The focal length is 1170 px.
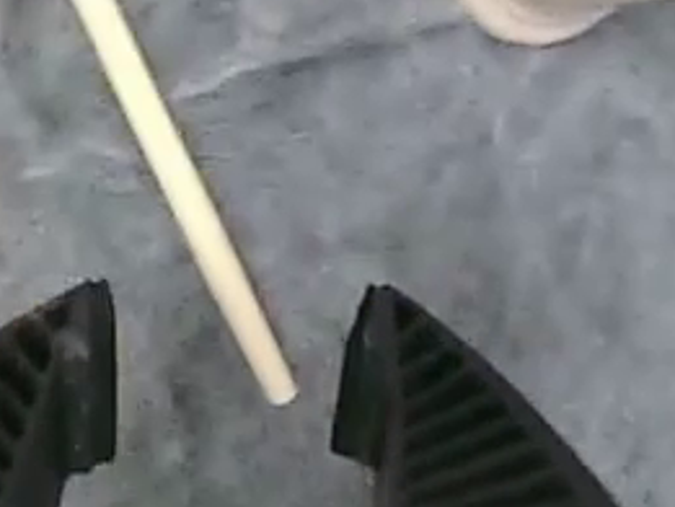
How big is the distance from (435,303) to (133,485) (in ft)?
0.198

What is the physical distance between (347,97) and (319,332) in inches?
1.55

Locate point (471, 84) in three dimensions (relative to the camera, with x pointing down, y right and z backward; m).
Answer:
(-0.030, 0.023, -0.209)

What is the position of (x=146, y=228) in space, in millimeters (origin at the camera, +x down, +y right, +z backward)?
(-4, -30, -183)

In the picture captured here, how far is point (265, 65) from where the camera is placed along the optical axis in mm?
191

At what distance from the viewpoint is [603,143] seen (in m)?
0.223

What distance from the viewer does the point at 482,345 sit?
8.40 inches

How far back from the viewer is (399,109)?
0.203m

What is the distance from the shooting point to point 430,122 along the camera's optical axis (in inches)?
8.10

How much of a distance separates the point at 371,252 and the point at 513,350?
3.3 centimetres

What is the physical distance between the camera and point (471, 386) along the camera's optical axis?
0.117m

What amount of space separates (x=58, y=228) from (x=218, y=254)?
0.083 feet

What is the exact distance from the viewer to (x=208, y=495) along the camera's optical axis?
19.0 cm

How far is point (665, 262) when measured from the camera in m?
0.231

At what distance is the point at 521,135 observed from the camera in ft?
0.704

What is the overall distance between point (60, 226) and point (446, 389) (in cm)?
8.0

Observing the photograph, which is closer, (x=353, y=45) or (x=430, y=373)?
(x=430, y=373)

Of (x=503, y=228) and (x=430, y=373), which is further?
(x=503, y=228)

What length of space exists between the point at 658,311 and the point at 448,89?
60 mm

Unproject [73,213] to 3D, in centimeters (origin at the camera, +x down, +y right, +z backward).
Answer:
(-0.6, -4.0, -17.7)
